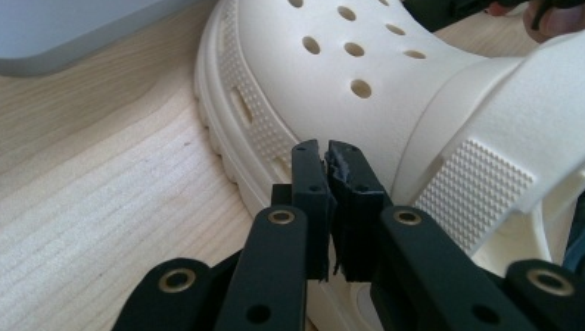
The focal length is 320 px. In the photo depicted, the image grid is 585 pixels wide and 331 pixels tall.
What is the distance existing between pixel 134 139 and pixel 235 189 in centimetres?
5.1

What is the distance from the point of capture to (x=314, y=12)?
14.2 centimetres

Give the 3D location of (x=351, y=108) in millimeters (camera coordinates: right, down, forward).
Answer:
(21, -21, 116)

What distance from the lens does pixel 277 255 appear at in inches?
2.45

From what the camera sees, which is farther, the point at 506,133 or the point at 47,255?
the point at 47,255

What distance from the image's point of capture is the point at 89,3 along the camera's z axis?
0.497ft

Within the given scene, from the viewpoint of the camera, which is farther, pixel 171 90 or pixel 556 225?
pixel 556 225

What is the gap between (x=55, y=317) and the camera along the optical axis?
111 millimetres

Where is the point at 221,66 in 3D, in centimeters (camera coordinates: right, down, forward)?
(-3.2, -4.4, 14.3)

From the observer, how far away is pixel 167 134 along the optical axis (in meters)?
0.15

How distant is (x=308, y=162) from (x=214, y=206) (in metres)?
0.07

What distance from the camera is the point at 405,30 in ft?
0.50

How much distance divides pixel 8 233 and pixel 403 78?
0.501 ft

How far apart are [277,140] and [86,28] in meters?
0.11

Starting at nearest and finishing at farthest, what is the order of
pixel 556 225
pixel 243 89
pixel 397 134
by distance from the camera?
pixel 397 134, pixel 243 89, pixel 556 225

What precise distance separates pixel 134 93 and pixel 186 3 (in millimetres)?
67

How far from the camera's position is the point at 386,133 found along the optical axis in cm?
10.6

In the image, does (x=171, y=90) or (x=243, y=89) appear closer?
(x=243, y=89)

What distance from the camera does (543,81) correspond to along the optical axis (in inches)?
3.24

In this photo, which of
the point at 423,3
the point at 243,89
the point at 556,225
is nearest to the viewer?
the point at 243,89

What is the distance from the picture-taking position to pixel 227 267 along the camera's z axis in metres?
0.07

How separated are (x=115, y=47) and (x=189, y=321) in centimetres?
15.3

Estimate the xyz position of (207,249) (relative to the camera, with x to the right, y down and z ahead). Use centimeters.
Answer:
(-3.7, 3.6, 13.8)
